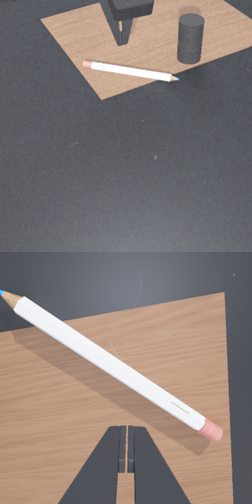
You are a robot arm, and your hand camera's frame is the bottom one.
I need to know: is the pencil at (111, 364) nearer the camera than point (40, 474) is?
Yep.
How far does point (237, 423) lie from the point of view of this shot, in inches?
Approx. 5.9 inches.
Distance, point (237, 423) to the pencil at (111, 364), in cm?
Approx. 9.0 centimeters.
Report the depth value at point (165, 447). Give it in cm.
Approx. 15.7 centimeters.
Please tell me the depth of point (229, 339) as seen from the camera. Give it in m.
Approx. 0.130 meters.
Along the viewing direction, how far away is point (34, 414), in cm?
Approx. 15.2 centimeters.
